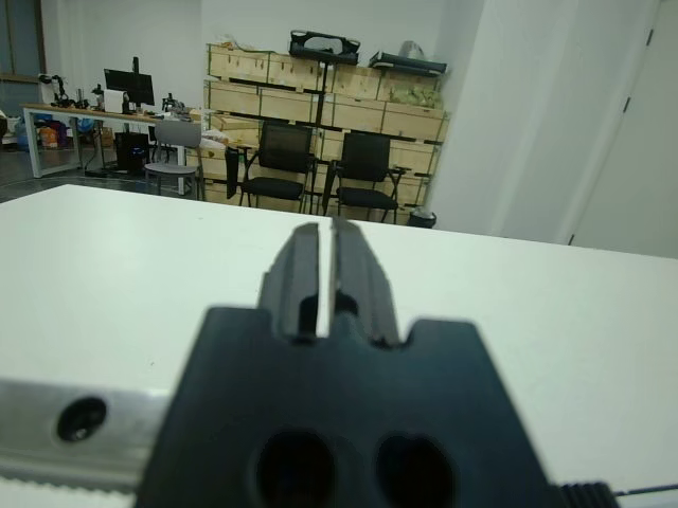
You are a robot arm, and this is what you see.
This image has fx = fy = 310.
How much farther from the camera is point (91, 57) than the bare white table at pixel (551, 307)? [feet] 9.5 ft
How much farther from the camera is the monitor at pixel (129, 88) than point (361, 165)? [feet] 1.8 ft
How much farther from the camera is point (521, 173) than point (426, 268)? [feet] 7.2 ft
At what distance from the camera does point (379, 79) appear? [feet] 8.9 ft
Roughly how far is the bare white table at pixel (551, 307) from point (91, 57) in the actual scene? [feet] 15.0 ft
depth from camera for point (286, 105)
[feet] 9.1 ft
Can you tell if point (165, 191) is more than 20 ft away from the camera? Write 1 for yes and 0 for no. 0
